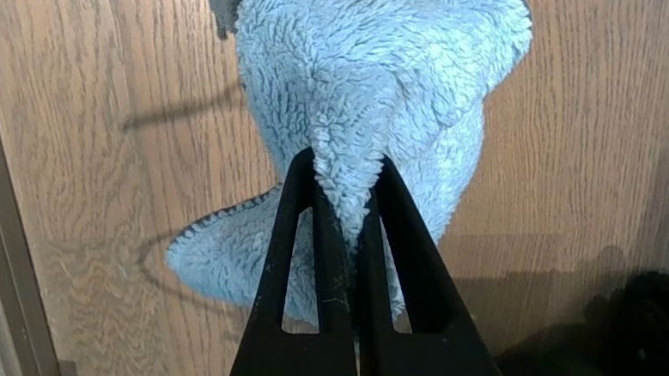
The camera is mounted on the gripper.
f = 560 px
In this picture, how far from the camera is the fluffy pale cloth at [379, 29] (millimetres)?
Answer: 132 mm
What distance is the floor at [602, 88] from the camera at (millimetres)?
Answer: 495 mm
Straight-line distance, the floor at [602, 88] to the fluffy pale cloth at [379, 29] (millimetres)?
Answer: 426 mm
Judging from the image, how far is the spot at pixel [35, 363] from the spot at pixel [159, 151] (millimetres)?
Answer: 256 mm
How far apart, point to point, are the spot at pixel [13, 322] and the spot at pixel [650, 128] (millimetres)?
Answer: 603 mm
How far away from the viewer does the spot at pixel [13, 322] sit (millimetres)?
Answer: 496 mm
Compare the depth of the spot at pixel [52, 118] and the spot at pixel [434, 36]. Which is farther?
Answer: The spot at pixel [52, 118]
